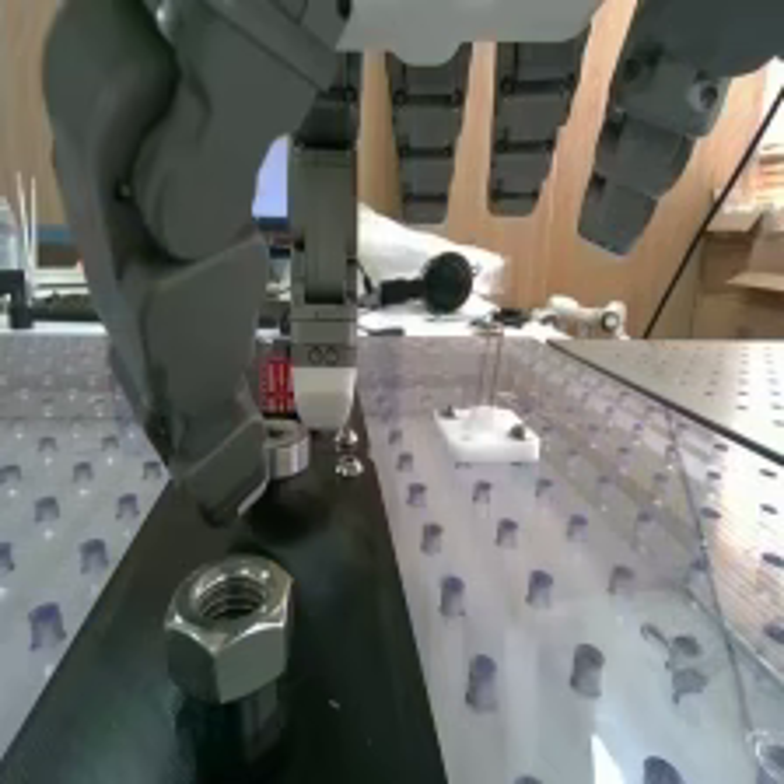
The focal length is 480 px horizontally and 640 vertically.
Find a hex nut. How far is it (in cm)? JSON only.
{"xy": [225, 628], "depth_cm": 7.2}
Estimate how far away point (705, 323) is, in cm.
282.4
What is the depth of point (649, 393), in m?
0.30
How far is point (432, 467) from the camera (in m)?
0.19
